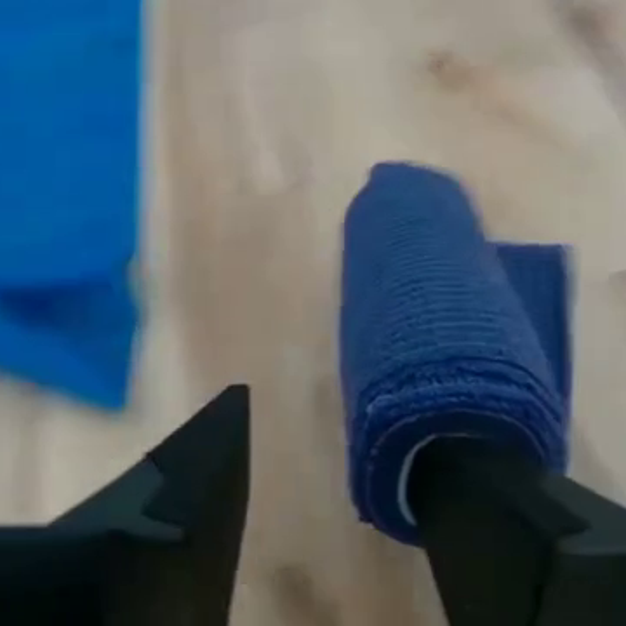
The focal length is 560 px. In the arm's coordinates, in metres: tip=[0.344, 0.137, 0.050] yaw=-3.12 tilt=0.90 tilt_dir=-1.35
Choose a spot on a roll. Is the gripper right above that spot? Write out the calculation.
Roll: pixel (440, 322)
Going straight down, the gripper lands at: (362, 477)
Error right in the picture: about 0.020 m
Error up in the picture: about 0.006 m
Picture right, in the arm's axes = (cos(yaw), sin(yaw)) = (cos(-3.12), sin(-3.12)) = (-1.000, -0.022)
Picture up, in the arm's axes = (-sin(yaw), cos(yaw)) = (0.022, -1.000)
Move = error right * picture right + error up * picture up = 0.020 * (-1.000, -0.022) + 0.006 * (0.022, -1.000) = (-0.020, -0.006) m
Goal = tip + move = (0.344, 0.137) + (-0.020, -0.006) = (0.324, 0.131) m
Distance to move = sqrt((-0.020)^2 + (-0.006)^2) = 0.021 m
Lined up (within 0.02 m)? 0.021 >= 0.02, so no
